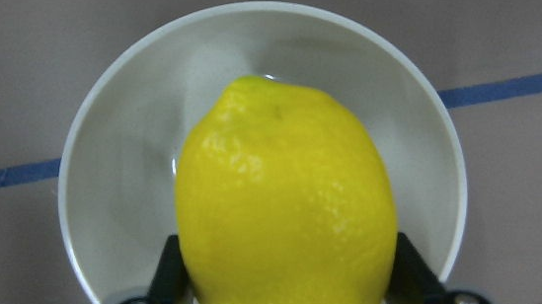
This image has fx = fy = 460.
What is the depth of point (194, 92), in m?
0.218
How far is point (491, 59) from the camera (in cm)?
23.1
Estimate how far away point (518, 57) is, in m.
0.231
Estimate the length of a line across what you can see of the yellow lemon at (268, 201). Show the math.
Physical size: about 6.2 cm
Edge pixels: (175, 201), (393, 201)
Apparent size = 393 - 175 = 218 px
